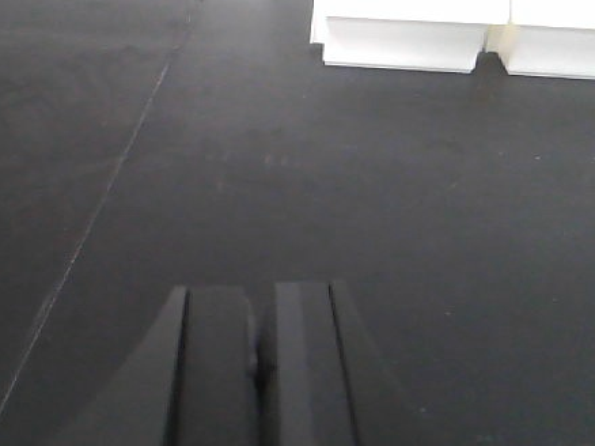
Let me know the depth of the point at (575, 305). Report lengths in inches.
14.0 in

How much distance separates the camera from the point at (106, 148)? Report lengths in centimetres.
44.4 cm

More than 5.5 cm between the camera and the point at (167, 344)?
yep

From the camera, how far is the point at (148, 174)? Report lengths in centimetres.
42.2 cm

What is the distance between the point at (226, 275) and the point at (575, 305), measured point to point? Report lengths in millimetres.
177 mm

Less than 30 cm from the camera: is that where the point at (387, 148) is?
nope

